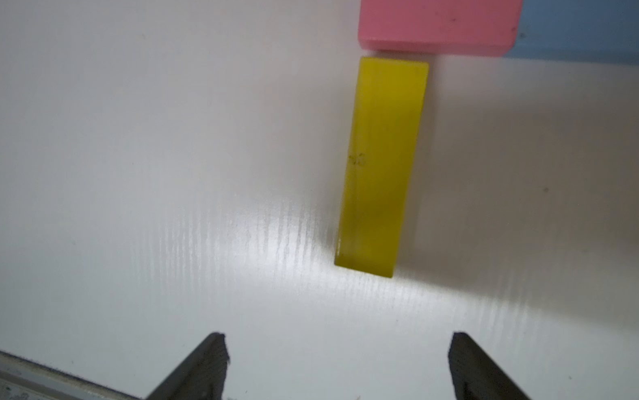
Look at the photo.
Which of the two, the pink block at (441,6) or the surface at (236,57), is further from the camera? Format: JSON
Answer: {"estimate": "surface at (236,57)"}
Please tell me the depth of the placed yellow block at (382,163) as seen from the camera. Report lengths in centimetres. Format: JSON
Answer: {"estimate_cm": 12.0}
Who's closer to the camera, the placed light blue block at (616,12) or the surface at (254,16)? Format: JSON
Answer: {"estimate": "placed light blue block at (616,12)"}
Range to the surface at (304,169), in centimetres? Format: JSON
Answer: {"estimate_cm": 14.0}
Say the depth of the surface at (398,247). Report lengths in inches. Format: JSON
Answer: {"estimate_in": 5.4}
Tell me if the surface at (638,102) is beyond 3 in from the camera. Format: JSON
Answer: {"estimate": true}
